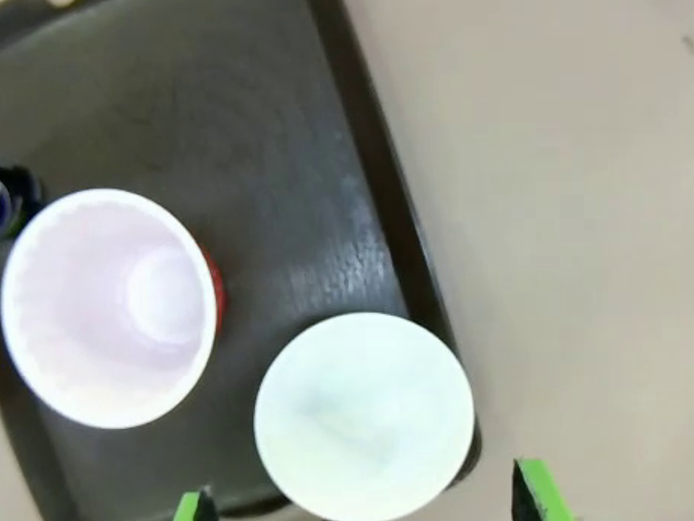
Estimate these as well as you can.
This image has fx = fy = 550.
The camera sees point column 506, row 248 at a depth of 34.2 cm.
The estimated depth of point column 263, row 474 from the camera is 31.6 cm.
Looking through the camera, point column 616, row 434 is about 35.7 cm away.
Point column 528, row 79 appears at a camera distance of 34.5 cm.
The estimated distance from point column 35, row 432 to point column 528, row 79 is 40.1 cm.
